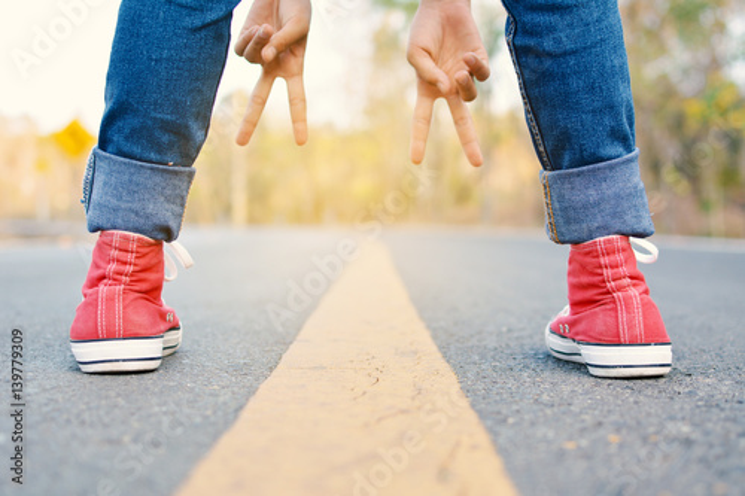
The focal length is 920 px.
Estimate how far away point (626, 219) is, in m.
0.911
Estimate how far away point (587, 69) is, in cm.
90.7
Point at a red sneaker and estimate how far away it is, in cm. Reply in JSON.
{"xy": [611, 313], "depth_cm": 90.7}
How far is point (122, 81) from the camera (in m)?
0.898
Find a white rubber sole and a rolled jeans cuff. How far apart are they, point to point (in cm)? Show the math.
White rubber sole: pixel (613, 356), depth ≈ 88.8 cm
Rolled jeans cuff: pixel (134, 195), depth ≈ 90.3 cm
Difference across the image ≈ 49.3 cm
Depth difference = 90.3 - 88.8 = 1.5 cm
Distance = √(difference across the image² + depth difference²) = √(49.3² + 1.5²) = 49.3 cm
